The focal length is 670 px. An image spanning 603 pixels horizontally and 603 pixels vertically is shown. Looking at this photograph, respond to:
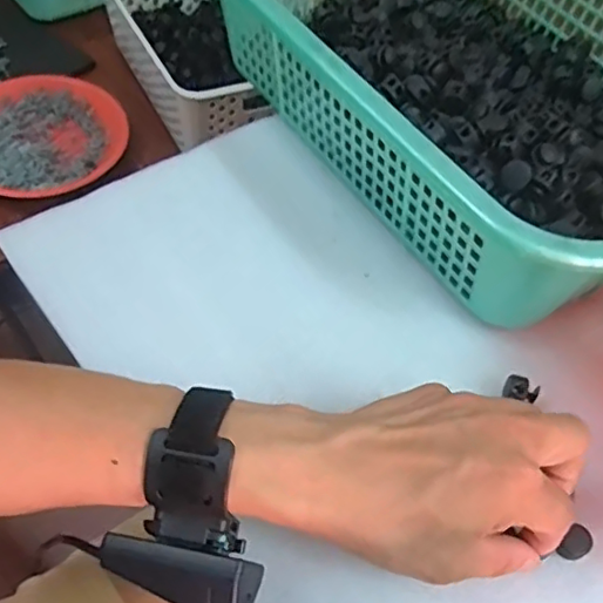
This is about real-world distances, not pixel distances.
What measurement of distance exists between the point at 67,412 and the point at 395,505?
14.3cm

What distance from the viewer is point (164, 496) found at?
27.1 cm

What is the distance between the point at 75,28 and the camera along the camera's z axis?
952 mm

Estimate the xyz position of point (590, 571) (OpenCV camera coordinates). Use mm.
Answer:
(147, 140, 332)

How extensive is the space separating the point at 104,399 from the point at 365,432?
0.114 metres

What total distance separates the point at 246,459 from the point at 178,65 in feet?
2.106

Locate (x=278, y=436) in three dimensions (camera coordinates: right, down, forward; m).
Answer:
(-0.010, 0.060, 0.282)

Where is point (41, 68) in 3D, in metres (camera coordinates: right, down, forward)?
(-0.327, -0.281, 0.889)

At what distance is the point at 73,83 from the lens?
0.842 meters

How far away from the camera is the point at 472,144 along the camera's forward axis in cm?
43.1

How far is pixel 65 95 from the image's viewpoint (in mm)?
835

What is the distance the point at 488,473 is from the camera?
27.0 centimetres

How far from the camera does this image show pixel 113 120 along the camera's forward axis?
2.715ft

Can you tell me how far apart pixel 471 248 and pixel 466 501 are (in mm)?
157

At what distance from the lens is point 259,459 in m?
0.269

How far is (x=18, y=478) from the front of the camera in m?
0.265

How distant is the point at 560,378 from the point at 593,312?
60 millimetres

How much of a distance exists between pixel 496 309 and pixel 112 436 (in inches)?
9.40
